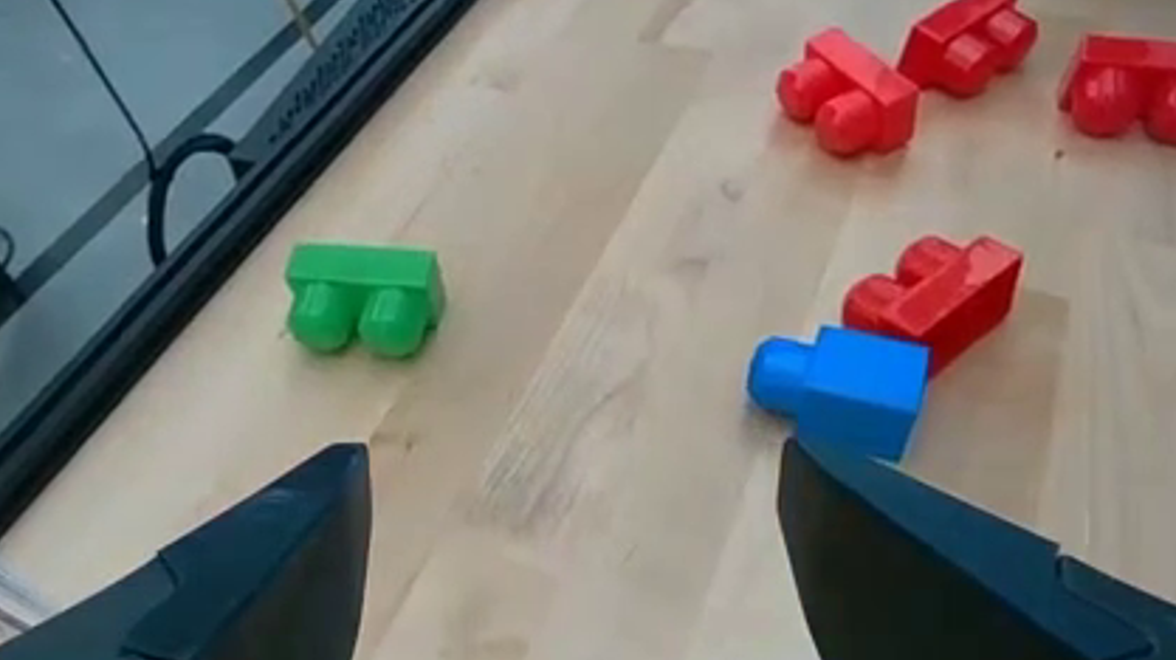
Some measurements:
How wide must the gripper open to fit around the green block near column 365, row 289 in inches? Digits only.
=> 1.6
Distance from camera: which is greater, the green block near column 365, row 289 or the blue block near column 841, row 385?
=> green block
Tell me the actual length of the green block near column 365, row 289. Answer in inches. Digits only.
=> 2.6
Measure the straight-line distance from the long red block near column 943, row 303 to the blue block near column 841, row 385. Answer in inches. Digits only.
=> 2.2
